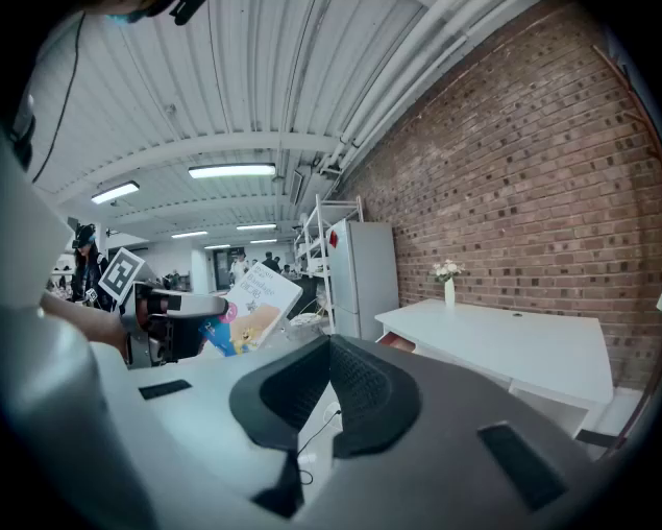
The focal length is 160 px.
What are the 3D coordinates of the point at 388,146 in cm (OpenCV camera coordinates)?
(63.1, -130.2, 143.1)

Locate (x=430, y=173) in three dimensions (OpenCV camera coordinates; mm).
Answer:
(815, -748, 1059)

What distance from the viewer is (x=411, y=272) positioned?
1.43 meters

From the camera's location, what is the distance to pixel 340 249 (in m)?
1.47

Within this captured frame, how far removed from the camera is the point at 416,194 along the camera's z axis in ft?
4.05

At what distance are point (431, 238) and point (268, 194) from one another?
11.671 feet

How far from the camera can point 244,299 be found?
0.659 ft

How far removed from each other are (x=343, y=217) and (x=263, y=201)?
88.78 inches

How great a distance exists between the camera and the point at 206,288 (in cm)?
473.9

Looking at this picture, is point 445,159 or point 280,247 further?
point 280,247

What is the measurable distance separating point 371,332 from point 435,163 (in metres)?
1.57

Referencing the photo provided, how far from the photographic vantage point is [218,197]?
3.08m

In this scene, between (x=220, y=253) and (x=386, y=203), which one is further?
(x=220, y=253)

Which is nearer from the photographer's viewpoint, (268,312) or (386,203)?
(268,312)

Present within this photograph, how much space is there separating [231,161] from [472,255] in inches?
128.19

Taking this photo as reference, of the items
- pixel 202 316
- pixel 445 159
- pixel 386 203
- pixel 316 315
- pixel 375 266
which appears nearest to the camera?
pixel 202 316

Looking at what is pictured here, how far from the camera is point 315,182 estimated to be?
2.52 m

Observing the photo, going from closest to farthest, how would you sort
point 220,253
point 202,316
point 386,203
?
point 202,316 → point 386,203 → point 220,253

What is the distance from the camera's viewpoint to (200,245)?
4.66 m

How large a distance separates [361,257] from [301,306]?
1255mm

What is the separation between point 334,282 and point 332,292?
18.6 cm

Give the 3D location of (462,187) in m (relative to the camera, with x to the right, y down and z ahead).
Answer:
(0.913, -0.535, 0.836)

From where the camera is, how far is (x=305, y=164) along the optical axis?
248.4 cm
